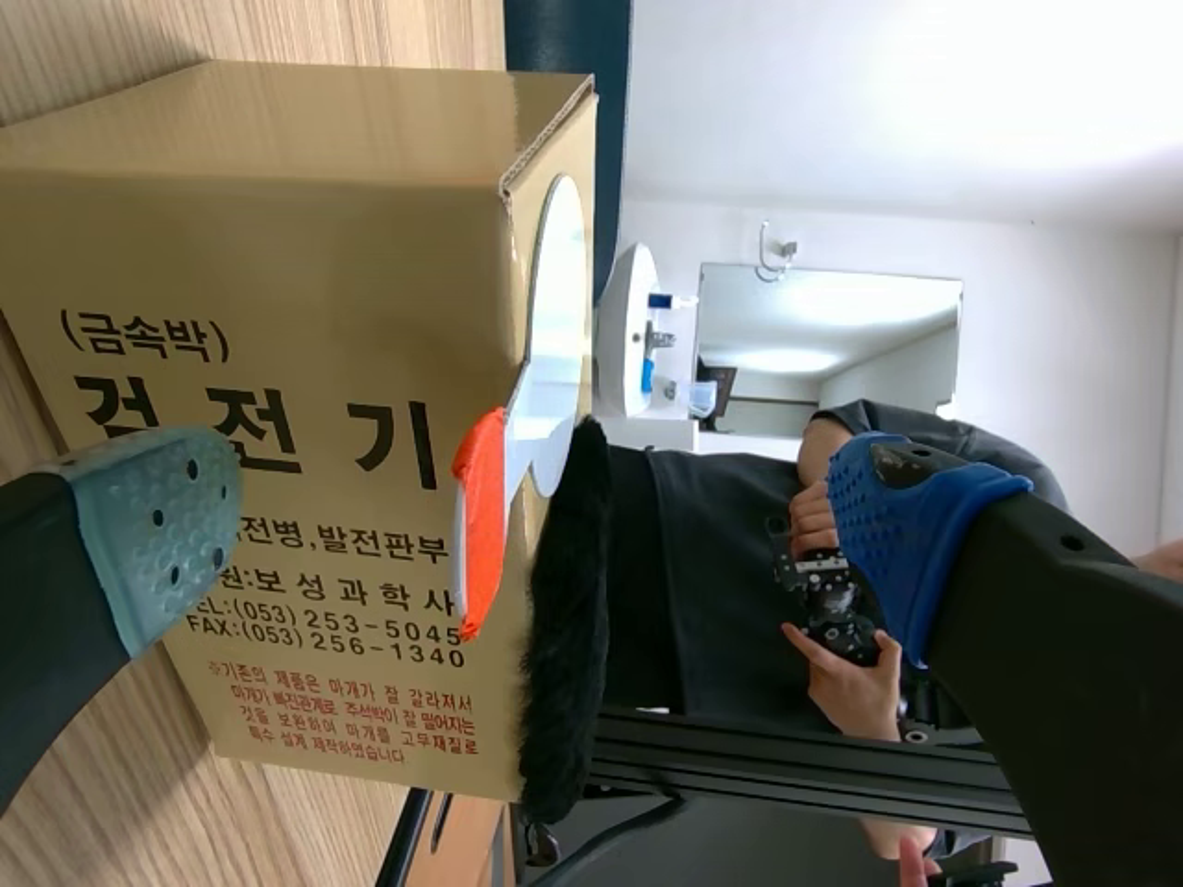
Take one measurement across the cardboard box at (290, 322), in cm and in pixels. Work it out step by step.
True size ≈ 19.4 cm
Endpoints: (275, 761), (300, 67)
Size in pixels = sqrt((300 - 275)^2 + (761 - 67)^2) = 694 px
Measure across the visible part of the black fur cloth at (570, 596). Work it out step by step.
True size ≈ 11.0 cm
Endpoints: (551, 821), (586, 418)
Size in pixels = sqrt((586 - 551)^2 + (821 - 418)^2) = 405 px
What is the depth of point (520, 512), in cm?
14.2
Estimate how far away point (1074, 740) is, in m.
0.069
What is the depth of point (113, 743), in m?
0.180
